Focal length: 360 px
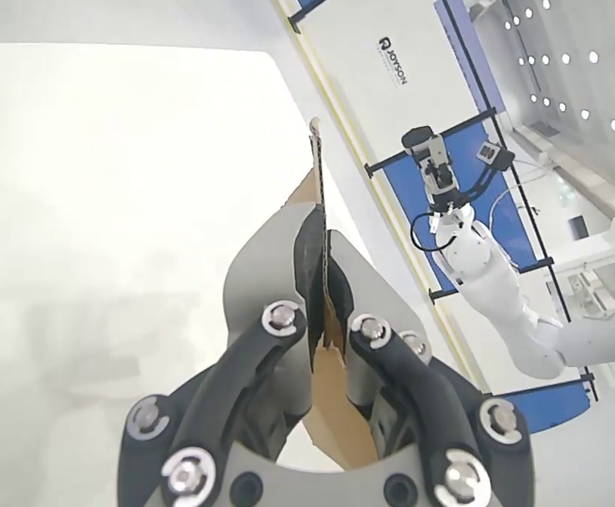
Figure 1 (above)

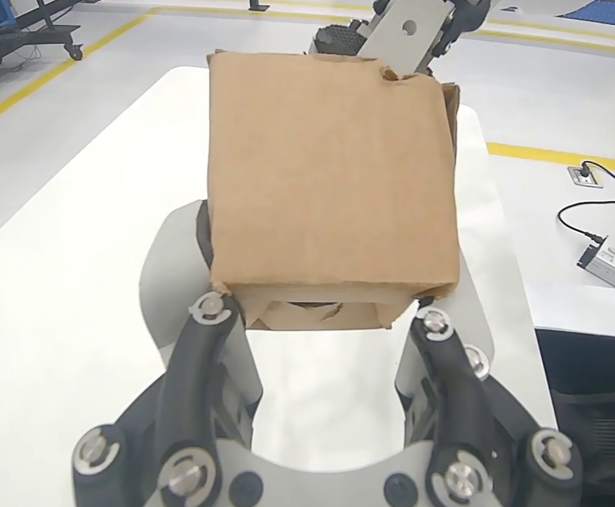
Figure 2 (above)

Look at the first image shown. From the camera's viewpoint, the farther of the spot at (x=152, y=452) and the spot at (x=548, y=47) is the spot at (x=548, y=47).
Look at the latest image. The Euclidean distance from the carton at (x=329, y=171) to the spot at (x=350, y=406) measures 253 mm.
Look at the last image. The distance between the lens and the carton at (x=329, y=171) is 102 mm.
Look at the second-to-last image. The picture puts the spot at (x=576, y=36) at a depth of 5114 mm.
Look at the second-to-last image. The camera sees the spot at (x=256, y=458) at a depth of 65 mm.
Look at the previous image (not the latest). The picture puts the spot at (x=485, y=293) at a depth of 659 mm.
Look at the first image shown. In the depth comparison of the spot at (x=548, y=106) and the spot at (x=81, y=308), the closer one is the spot at (x=81, y=308).
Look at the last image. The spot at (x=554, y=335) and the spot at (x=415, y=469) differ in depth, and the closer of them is the spot at (x=415, y=469).
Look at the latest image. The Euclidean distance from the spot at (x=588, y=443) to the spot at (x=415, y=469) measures 727 mm.
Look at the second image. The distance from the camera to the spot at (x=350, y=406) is 304 mm.
